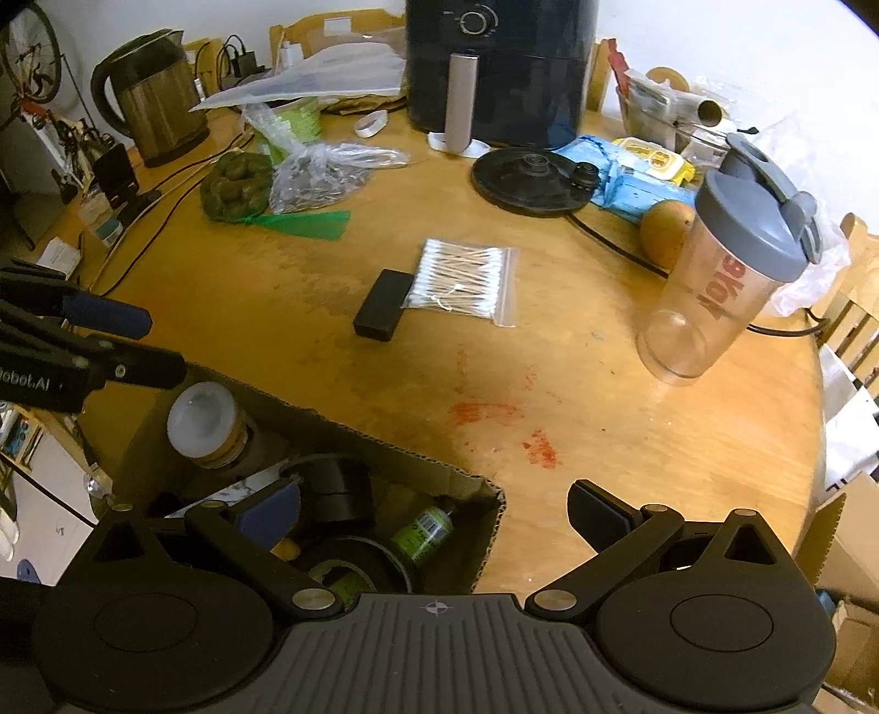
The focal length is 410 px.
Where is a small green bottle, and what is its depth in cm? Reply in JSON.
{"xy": [423, 529], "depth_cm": 22.0}
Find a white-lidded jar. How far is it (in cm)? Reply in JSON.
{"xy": [202, 422], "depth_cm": 22.7}
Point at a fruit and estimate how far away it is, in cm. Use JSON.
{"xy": [665, 230], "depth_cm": 33.9}
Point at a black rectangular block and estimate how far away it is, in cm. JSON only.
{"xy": [383, 311], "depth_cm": 33.6}
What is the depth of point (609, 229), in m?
0.411
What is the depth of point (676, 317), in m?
0.255
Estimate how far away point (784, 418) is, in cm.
26.1
